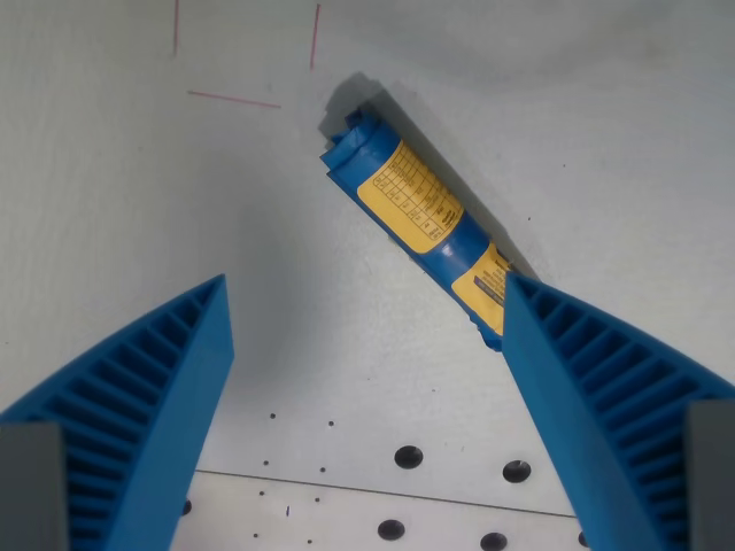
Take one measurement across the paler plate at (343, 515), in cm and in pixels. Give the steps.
Real size ≈ 21.2 cm
Edge pixels: (192, 511), (525, 511)
Size in the image = 525 - 192 = 333 px
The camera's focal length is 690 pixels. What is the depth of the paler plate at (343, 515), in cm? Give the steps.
Depth = focal length * real size / size in the image = 690 * 21.2 / 333 = 43.9 cm
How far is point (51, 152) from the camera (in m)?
0.346
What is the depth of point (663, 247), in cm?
37.6
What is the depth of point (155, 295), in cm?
37.9
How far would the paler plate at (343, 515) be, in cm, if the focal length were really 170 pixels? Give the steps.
Depth = focal length * real size / size in the image = 170 * 21.2 / 333 = 10.8 cm
